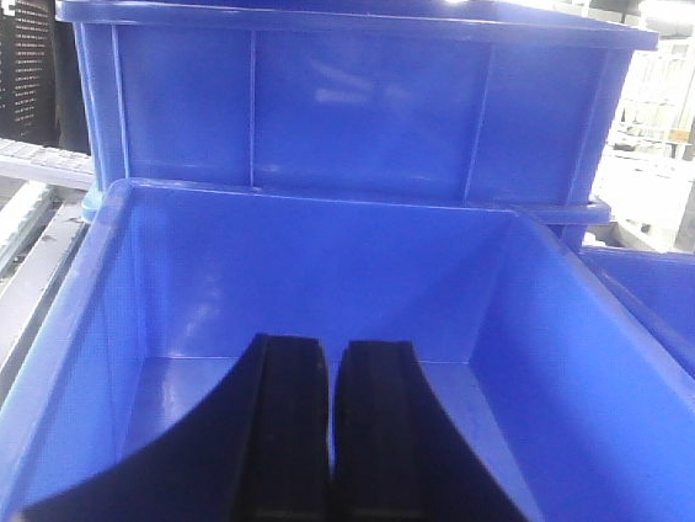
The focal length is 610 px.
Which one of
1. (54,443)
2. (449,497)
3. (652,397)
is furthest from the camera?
(652,397)

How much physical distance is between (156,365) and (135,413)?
0.06 m

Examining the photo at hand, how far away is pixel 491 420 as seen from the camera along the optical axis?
1.760ft

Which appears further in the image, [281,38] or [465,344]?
[465,344]

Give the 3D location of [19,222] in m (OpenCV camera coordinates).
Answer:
(-0.462, -0.054, 0.848)

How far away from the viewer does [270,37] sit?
470 mm

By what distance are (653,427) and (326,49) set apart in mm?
340

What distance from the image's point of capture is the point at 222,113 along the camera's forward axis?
49.1 centimetres

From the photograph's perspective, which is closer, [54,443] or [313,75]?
[54,443]

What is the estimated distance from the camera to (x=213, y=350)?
0.54 m

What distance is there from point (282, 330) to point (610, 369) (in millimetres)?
263

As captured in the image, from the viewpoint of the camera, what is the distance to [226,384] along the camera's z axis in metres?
0.10

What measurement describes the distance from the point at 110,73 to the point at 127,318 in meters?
0.19

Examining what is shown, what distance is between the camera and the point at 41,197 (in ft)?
3.02

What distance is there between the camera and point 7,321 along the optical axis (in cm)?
54.7

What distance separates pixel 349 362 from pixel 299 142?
0.42 metres

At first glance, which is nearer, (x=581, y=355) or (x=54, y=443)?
(x=54, y=443)

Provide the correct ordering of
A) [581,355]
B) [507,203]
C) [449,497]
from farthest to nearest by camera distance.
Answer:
[507,203], [581,355], [449,497]

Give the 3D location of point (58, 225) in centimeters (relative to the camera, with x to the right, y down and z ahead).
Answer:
(-37.3, -4.5, 77.7)

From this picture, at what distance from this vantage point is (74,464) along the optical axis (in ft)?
1.03

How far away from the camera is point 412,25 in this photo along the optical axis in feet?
1.52

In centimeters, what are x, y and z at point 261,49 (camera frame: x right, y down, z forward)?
(-6.7, -16.5, 47.3)

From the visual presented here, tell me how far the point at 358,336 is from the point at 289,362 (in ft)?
1.47
